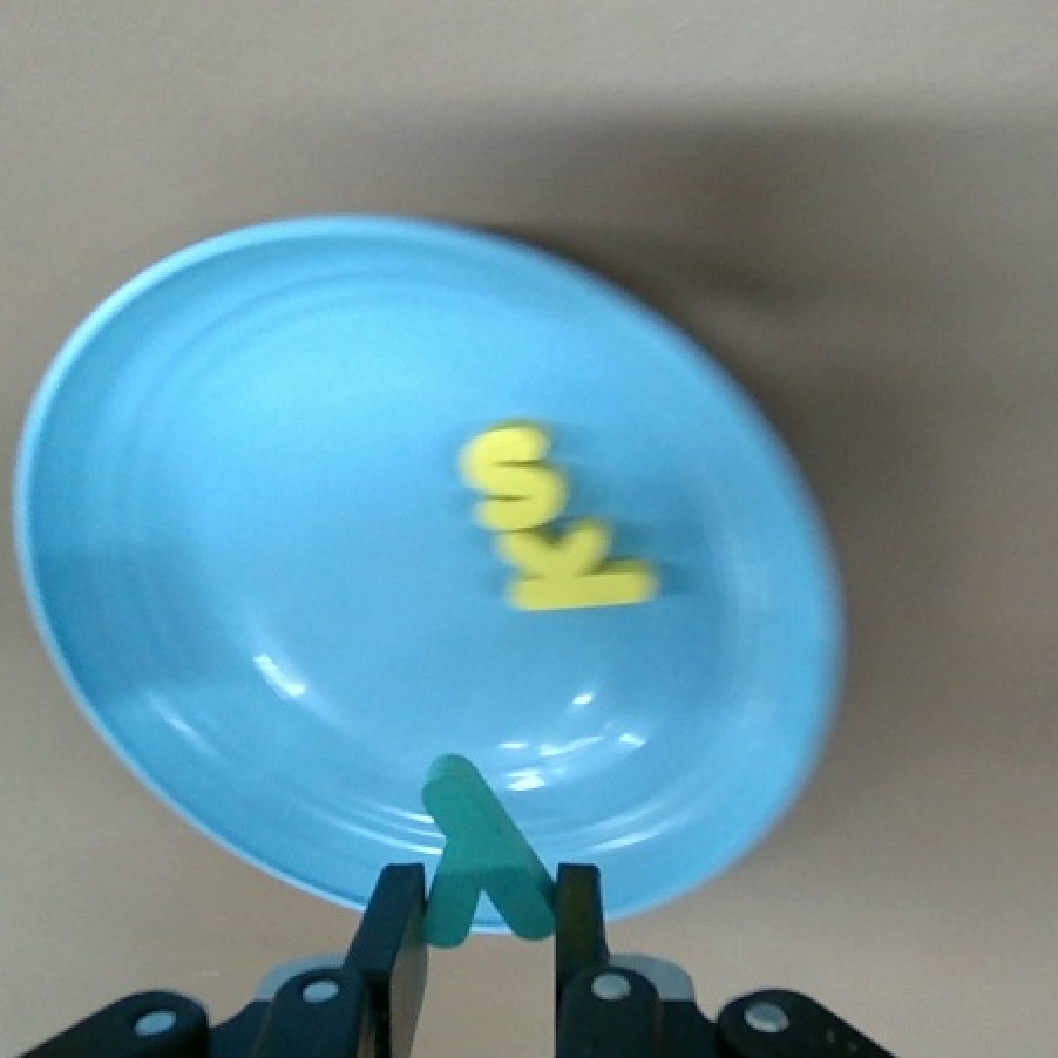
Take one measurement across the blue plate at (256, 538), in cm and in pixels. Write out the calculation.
True size ≈ 19.0 cm
Opposite edges: (16, 547), (837, 583)
Size in pixels = √((837 - 16)² + (583 - 547)²) = 822 px
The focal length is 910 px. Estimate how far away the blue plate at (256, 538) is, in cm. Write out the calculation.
Depth = focal length · true size / size in pixels = 910 · 19.0 / 822 = 21.0 cm
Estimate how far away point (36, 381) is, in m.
0.22
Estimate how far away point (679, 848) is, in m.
0.24
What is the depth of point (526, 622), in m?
0.23
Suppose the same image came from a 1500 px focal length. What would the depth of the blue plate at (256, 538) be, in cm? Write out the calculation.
Depth = focal length · true size / size in pixels = 1500 · 19.0 / 822 = 34.7 cm
